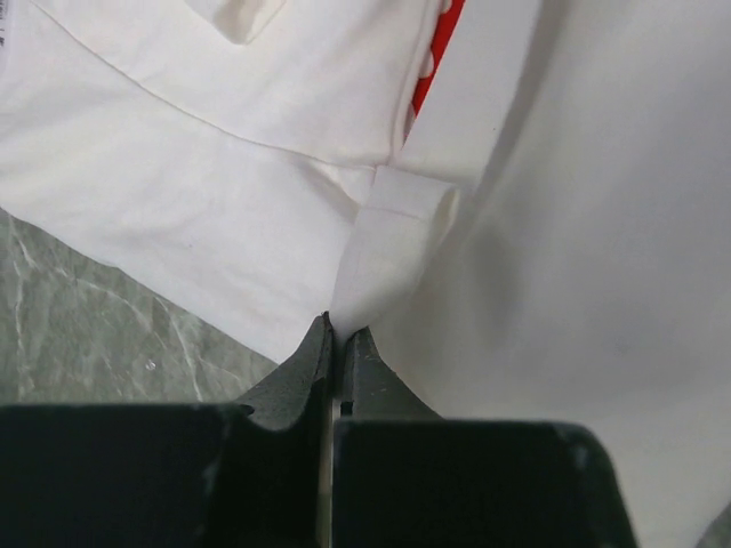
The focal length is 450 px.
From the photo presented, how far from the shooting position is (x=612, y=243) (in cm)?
15.5

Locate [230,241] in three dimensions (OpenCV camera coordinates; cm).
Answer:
(-6.7, -1.8, 22.4)

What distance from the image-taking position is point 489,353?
0.574ft

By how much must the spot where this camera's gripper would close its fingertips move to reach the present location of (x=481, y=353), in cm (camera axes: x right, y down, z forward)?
(5.2, 1.2, 2.6)

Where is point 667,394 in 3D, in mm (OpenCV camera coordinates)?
(106, 41, 154)

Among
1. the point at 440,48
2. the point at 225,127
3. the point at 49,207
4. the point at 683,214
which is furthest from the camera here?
the point at 49,207

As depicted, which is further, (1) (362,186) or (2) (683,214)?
(1) (362,186)

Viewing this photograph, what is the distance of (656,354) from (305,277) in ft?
0.469

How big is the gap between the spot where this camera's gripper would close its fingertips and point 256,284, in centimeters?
8.8

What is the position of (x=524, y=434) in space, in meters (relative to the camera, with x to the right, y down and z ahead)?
(0.012, 0.012, 0.033)

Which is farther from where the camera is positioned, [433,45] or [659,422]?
[433,45]

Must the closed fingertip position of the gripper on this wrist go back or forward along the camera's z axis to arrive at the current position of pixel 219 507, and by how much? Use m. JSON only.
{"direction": "back", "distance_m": 0.114}

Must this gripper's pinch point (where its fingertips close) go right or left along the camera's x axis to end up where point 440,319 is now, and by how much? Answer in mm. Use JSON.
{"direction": "right", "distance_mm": 36}

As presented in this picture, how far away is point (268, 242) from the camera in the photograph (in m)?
0.215

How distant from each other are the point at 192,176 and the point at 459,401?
16.7cm

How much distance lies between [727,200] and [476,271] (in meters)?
0.080

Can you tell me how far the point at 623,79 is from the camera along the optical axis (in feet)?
0.477

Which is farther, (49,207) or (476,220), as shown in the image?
(49,207)

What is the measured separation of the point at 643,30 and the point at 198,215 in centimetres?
20.0

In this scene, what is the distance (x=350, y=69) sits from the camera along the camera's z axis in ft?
0.611

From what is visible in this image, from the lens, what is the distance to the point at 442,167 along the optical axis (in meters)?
0.155

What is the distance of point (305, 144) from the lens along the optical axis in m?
0.198

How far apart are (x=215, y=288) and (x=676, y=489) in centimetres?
21.5

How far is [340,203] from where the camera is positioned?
0.197 meters

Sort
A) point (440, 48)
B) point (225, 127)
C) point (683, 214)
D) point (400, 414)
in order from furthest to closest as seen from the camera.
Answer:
1. point (225, 127)
2. point (440, 48)
3. point (683, 214)
4. point (400, 414)

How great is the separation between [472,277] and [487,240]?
0.015m

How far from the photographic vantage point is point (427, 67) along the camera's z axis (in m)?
0.178
